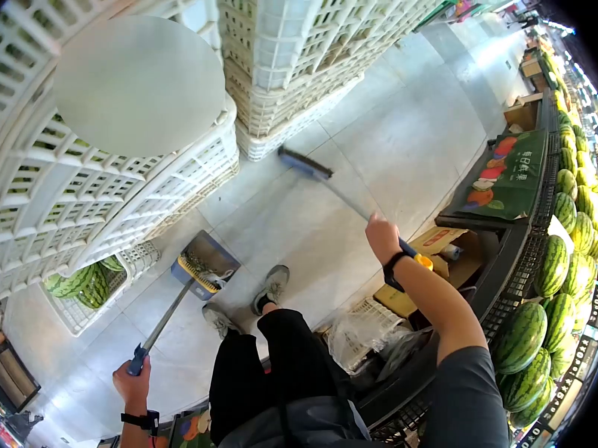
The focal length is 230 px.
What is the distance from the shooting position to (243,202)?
1.060 m

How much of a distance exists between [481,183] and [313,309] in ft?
4.621

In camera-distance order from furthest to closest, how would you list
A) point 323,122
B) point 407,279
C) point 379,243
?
1. point 323,122
2. point 379,243
3. point 407,279

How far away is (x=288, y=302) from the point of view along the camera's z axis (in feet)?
3.806

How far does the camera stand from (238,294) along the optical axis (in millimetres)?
1108

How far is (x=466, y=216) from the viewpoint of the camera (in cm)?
112.4

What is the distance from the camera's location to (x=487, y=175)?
1222 mm

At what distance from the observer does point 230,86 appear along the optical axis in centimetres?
52.1

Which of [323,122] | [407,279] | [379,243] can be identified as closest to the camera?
[407,279]

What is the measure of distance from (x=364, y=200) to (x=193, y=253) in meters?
0.938

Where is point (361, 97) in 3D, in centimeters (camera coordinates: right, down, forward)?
(38.1, -73.7, 117.3)

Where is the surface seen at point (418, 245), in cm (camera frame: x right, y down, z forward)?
(71.3, 12.6, 124.1)

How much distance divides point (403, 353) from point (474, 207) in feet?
3.103

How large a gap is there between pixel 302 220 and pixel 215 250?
450mm

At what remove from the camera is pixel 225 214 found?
3.497 ft

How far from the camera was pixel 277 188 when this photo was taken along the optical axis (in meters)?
1.064

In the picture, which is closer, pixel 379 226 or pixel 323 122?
pixel 379 226

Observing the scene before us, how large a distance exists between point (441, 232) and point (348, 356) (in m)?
0.900

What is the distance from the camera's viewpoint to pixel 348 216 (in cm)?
121.2

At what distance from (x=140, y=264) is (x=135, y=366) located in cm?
57.1

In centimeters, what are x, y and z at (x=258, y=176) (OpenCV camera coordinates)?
(-18.8, -22.3, 105.3)
